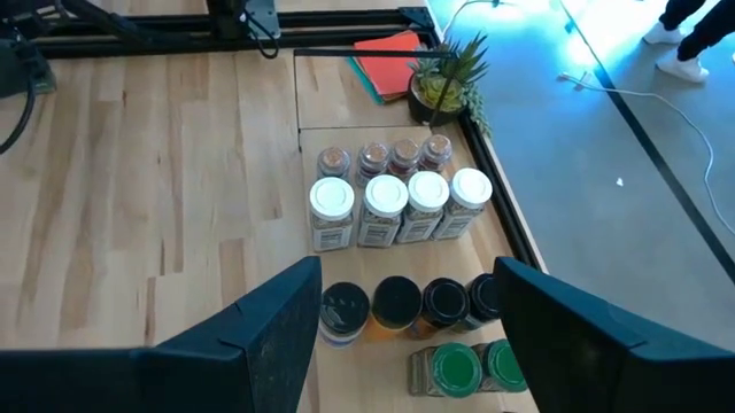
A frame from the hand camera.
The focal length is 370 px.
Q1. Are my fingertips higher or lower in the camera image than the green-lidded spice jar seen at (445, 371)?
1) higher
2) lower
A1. 1

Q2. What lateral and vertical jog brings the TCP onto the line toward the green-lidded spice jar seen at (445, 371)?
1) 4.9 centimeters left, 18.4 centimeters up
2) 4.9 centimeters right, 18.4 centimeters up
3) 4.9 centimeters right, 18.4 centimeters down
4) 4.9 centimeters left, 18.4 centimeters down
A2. 3

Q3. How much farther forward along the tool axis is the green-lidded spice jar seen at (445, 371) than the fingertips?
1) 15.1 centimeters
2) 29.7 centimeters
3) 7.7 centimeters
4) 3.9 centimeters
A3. 1

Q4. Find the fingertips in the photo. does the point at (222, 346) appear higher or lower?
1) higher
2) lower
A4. 2

